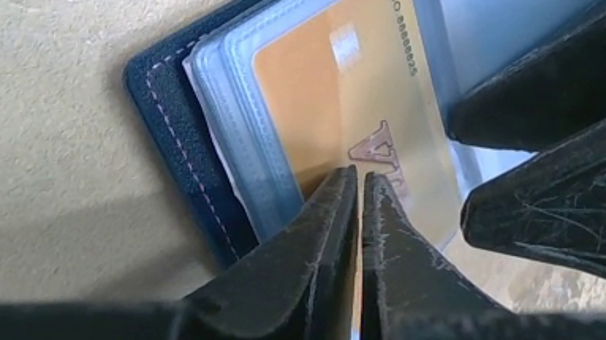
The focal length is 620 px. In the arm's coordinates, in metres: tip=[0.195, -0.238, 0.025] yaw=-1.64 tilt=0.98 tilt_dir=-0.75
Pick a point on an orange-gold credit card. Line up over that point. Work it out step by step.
Orange-gold credit card: pixel (344, 79)
Going straight down, the gripper lands at: (312, 170)
Offset right in the picture: about 0.002 m
Offset up in the picture: about 0.024 m
Picture right, in the arm's axes = (cos(yaw), sin(yaw)) = (cos(-1.64), sin(-1.64)) = (-0.069, -0.998)
Picture up, in the arm's axes = (-sin(yaw), cos(yaw)) = (0.998, -0.069)
Move = offset right * picture right + offset up * picture up = 0.002 * (-0.069, -0.998) + 0.024 * (0.998, -0.069) = (0.024, -0.004) m
Goal = tip + move = (0.195, -0.238) + (0.024, -0.004) = (0.219, -0.242) m
Distance to move = sqrt(0.024^2 + (-0.004)^2) = 0.024 m
Already lined up (within 0.02 m)? 0.024 >= 0.02, so no
